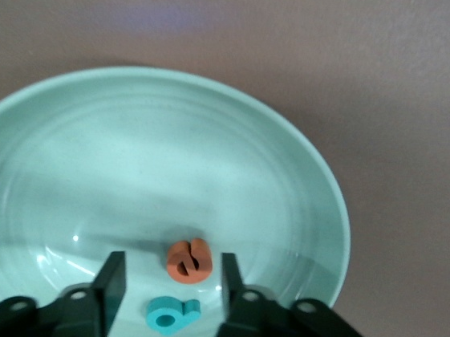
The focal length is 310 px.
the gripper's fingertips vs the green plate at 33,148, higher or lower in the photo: lower
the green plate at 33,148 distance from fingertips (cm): 9.2
